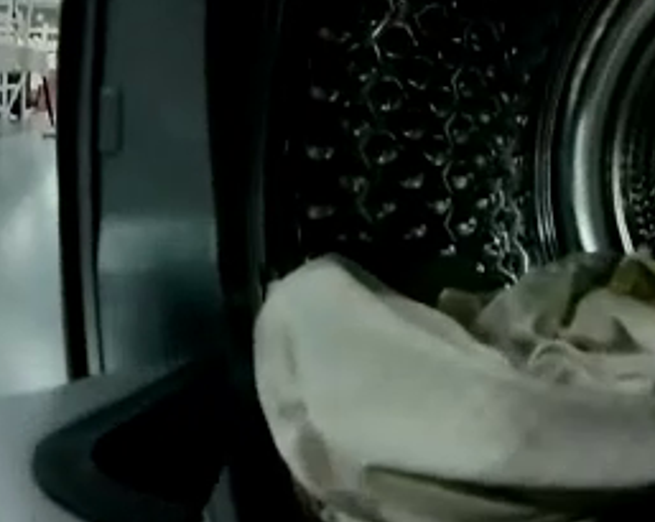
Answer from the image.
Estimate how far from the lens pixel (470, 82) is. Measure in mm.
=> 331 millimeters
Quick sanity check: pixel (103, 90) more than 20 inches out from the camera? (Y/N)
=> N
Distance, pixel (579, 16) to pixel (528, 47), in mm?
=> 66 millimeters
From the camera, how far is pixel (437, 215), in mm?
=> 363 millimeters
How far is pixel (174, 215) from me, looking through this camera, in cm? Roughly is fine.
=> 20 centimeters
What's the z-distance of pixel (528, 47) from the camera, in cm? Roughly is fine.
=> 32 centimeters
